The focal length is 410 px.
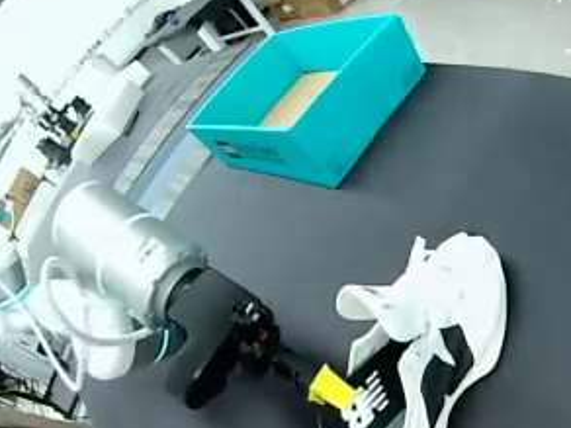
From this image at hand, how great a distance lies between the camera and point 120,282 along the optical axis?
383 mm

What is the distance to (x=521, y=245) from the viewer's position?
416 millimetres

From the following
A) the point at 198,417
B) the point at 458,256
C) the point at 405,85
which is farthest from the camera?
the point at 405,85

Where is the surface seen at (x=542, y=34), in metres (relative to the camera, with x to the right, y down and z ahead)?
(1.243, -1.077, 1.771)

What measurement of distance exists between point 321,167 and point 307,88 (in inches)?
14.71

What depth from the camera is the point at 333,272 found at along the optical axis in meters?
0.562

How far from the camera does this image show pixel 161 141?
4.609 ft

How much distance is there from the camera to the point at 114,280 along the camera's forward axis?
386 millimetres

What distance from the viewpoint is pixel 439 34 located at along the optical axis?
7.384ft

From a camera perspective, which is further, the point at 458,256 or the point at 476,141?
the point at 476,141

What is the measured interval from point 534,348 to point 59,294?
531 millimetres

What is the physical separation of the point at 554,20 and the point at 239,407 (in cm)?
242.0

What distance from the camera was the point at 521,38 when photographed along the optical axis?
6.024ft

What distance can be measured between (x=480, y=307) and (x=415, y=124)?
373mm

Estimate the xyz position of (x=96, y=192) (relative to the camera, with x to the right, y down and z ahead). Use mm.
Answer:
(-217, -37, 439)

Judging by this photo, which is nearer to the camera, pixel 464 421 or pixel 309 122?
pixel 464 421

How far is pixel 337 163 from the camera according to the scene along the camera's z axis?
0.647 metres

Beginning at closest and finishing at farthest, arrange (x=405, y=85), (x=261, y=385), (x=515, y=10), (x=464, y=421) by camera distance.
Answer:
(x=464, y=421)
(x=261, y=385)
(x=405, y=85)
(x=515, y=10)

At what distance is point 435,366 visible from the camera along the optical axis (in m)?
0.322

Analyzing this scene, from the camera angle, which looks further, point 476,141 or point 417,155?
point 417,155

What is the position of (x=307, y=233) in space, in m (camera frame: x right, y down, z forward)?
(0.035, 0.030, 0.640)

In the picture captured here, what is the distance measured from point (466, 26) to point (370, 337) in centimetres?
240.5

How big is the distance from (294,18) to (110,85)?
6.566 ft
